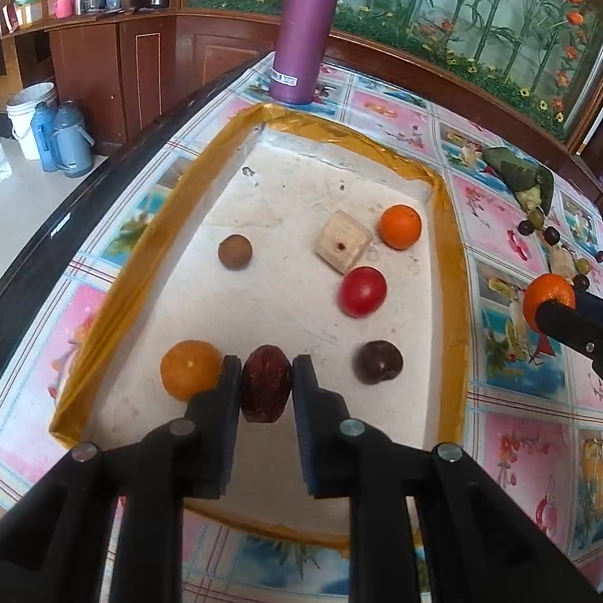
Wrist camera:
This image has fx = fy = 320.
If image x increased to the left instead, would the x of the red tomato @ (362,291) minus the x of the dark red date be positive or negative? negative
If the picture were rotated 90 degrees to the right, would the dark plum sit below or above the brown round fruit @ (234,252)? below
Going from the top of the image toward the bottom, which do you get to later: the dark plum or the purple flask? the dark plum
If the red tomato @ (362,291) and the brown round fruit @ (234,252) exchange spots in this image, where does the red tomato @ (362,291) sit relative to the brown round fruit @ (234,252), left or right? left
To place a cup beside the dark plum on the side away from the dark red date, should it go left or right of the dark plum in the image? right
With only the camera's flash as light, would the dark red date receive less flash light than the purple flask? no
